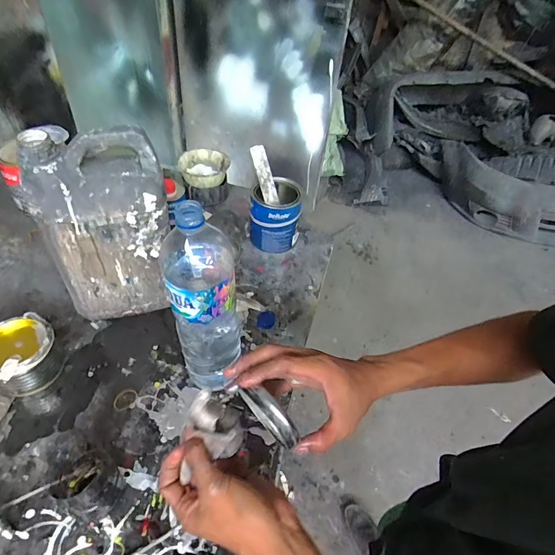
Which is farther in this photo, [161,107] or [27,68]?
[161,107]

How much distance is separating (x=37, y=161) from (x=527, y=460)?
2.062 feet

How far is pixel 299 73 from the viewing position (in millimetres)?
1586

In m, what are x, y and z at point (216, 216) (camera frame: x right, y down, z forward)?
(-0.142, -0.142, 0.877)

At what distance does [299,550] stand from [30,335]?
0.484m

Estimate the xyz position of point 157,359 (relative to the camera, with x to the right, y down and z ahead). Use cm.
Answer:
(-20.1, 13.7, 62.8)

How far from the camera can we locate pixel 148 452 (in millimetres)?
519

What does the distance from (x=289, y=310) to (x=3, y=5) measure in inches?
39.16

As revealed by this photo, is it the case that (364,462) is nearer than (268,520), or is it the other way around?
(268,520)

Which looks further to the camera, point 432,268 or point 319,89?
point 432,268

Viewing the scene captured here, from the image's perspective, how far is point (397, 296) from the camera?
7.504 feet

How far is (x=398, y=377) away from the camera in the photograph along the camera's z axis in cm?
40.9

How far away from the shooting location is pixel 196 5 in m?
1.474

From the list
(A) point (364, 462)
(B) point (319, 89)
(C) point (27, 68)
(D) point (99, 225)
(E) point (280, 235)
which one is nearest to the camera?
(D) point (99, 225)

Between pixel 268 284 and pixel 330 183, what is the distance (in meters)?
2.080

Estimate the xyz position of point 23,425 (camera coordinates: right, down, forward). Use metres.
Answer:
(-0.369, 0.214, 0.544)

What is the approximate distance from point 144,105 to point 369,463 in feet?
6.989

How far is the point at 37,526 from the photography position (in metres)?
0.453

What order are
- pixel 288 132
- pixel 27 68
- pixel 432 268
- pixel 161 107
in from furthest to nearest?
pixel 432 268
pixel 161 107
pixel 288 132
pixel 27 68

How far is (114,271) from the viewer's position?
1.905ft

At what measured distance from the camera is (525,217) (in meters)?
2.415

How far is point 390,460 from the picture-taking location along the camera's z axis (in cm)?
145.6

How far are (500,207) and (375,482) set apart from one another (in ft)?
6.366
